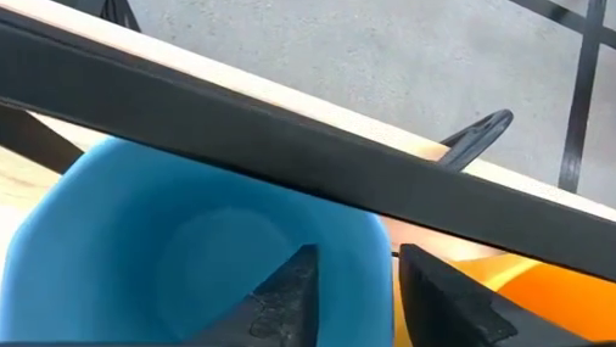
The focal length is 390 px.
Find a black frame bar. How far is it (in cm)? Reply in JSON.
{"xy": [21, 65], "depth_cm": 5.4}
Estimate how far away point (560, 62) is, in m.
1.390
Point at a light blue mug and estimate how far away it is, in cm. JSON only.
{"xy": [160, 233], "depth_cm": 12.7}
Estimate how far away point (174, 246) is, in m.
0.133
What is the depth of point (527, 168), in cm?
128.7
